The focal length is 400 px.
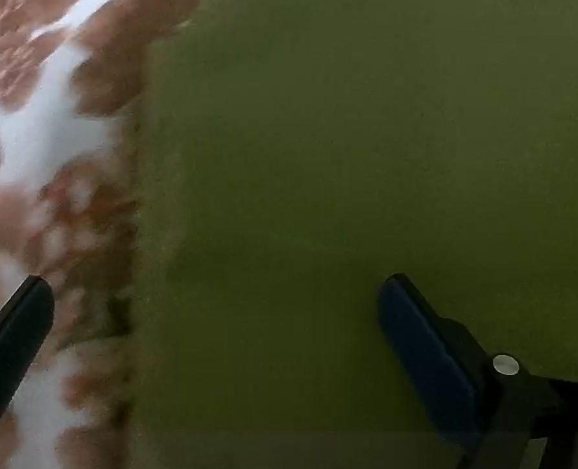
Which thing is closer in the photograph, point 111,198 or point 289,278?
point 289,278

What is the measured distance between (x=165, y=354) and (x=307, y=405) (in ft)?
0.145

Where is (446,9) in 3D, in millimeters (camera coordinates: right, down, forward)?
(60, -75, 118)

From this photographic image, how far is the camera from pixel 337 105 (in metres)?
0.118

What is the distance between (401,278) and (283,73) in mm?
73

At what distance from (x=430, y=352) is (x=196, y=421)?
6.6 cm

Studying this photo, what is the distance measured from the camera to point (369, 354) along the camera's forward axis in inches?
4.23

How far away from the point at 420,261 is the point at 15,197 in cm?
16.6

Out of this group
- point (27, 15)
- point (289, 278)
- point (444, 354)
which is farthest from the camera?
point (27, 15)

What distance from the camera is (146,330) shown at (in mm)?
117

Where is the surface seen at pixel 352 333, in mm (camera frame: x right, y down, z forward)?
(18, 28, 109)

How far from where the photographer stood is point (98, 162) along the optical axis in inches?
6.04

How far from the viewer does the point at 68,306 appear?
0.133 m

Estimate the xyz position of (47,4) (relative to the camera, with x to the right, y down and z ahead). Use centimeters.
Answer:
(-15.9, -15.2, 19.8)

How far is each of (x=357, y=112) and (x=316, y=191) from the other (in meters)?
0.028

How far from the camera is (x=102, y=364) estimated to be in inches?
4.99

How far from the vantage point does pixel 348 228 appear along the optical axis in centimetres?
11.4

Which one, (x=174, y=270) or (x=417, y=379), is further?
(x=174, y=270)

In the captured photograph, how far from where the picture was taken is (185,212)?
0.121 metres

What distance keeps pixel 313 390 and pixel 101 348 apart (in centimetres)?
7.7

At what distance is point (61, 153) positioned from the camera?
6.13 inches

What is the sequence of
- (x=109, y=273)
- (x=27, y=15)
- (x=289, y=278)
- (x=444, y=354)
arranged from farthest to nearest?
(x=27, y=15)
(x=109, y=273)
(x=289, y=278)
(x=444, y=354)

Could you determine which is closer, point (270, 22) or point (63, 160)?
point (270, 22)
